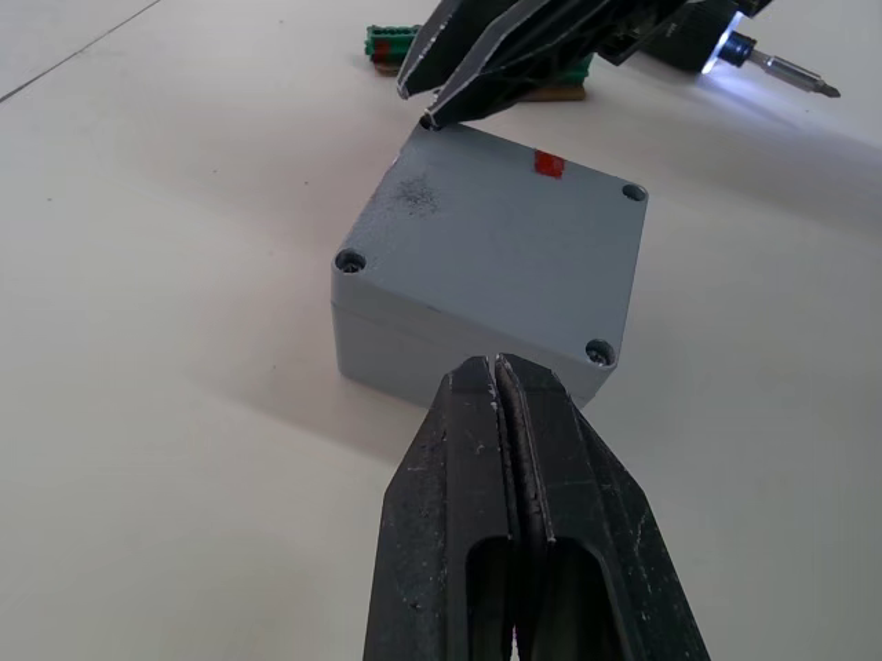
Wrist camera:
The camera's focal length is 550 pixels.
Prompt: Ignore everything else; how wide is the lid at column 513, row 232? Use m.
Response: 0.074 meters.

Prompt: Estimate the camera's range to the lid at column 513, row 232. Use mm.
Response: 146 millimeters.

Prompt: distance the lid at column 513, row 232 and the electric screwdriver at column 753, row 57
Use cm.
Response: 23.7 centimeters.

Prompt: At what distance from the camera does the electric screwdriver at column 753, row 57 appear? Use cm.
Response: 28.7 centimeters.

